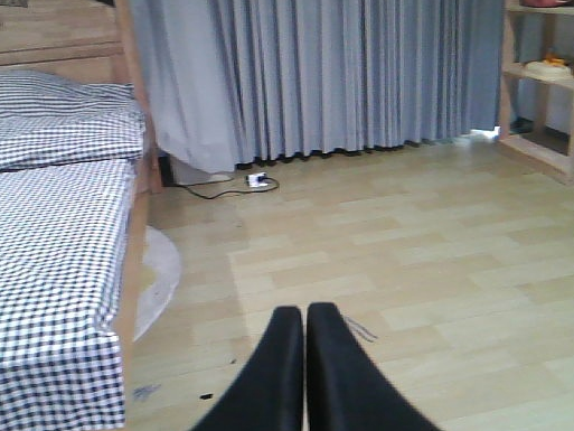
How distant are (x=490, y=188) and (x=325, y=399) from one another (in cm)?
262.3

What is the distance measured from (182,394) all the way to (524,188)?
1.81 m

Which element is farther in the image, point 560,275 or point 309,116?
point 309,116

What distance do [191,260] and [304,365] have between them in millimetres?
2021

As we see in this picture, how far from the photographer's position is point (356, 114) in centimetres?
308.4

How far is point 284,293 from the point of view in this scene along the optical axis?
72.50 inches

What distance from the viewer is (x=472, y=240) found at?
6.836 ft

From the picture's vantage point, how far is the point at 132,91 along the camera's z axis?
2307 mm

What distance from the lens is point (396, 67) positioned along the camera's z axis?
119.70 inches

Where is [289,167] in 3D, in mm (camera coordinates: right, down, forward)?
(15, -265, 3048)

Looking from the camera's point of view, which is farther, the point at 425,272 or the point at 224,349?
the point at 425,272

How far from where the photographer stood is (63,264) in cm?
106.3

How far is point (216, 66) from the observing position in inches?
105.32

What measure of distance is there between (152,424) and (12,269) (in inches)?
20.78

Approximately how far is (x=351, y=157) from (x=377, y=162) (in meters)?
0.17

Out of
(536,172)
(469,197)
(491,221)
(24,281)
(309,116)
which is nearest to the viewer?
(24,281)

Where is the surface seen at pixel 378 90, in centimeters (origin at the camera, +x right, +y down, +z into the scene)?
(51.3, -69.9, 307.7)

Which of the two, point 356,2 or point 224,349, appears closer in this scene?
point 224,349

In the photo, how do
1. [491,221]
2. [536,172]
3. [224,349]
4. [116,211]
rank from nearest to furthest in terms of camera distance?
[116,211] → [224,349] → [491,221] → [536,172]

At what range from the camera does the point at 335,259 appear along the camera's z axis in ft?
6.73

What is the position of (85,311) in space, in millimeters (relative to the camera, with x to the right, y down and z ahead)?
(-344, 165, 972)

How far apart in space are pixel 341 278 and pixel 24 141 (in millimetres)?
1111

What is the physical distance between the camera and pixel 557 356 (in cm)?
144.5
